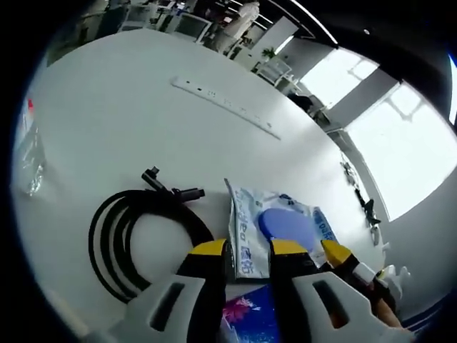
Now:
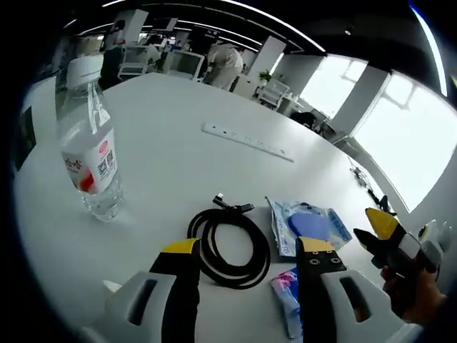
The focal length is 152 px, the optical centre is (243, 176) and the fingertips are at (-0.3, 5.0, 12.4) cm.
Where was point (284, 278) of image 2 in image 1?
[235, 309]
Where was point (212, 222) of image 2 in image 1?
[133, 211]
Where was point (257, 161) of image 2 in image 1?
[234, 130]
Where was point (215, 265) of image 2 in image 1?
[126, 272]
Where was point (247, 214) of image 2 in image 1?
[191, 204]
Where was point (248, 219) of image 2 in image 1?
[191, 212]
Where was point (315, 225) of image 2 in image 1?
[296, 228]
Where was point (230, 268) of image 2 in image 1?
[140, 280]
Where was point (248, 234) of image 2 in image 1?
[188, 234]
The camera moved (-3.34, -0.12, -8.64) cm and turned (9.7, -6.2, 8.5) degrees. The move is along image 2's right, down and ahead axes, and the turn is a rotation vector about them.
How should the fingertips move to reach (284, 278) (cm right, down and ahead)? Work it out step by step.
Match in image 1: (235, 309)
Lens distortion: too large to triangulate
Depth: about 16.6 cm
Right of the camera: about 5.5 cm
Down from the camera: about 13.8 cm
Offset = (right, down, depth) - fingertips = (5.5, 13.8, 16.6) - (-0.3, 5.0, 12.4) = (5.8, 8.8, 4.2) cm
Between the fingers? no
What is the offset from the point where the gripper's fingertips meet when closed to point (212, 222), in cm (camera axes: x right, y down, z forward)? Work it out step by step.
Match in image 1: (133, 211)
Lens distortion: too large to triangulate
Depth: about 19.0 cm
Right of the camera: about -4.1 cm
Down from the camera: about 6.1 cm
Offset = (right, down, depth) - fingertips = (-4.1, 6.1, 19.0) - (-0.3, 5.0, 12.4) = (-3.8, 1.1, 6.6) cm
Between the fingers? no
